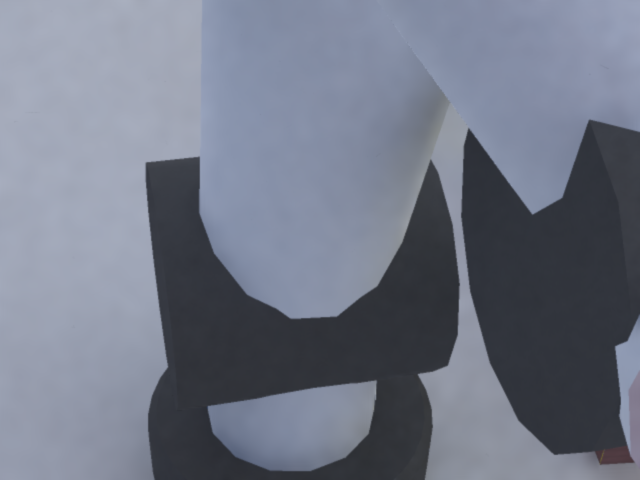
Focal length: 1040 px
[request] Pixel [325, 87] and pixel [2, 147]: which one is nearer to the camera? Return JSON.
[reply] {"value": "pixel [325, 87]"}
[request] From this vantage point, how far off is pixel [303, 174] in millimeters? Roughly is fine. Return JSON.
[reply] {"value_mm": 288}
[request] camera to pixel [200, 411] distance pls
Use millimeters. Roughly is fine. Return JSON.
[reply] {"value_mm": 453}
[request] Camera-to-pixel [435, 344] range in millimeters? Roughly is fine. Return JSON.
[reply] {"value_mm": 384}
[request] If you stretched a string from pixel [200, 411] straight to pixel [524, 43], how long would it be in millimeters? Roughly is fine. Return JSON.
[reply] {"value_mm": 289}
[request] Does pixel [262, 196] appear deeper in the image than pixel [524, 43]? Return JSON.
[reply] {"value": true}
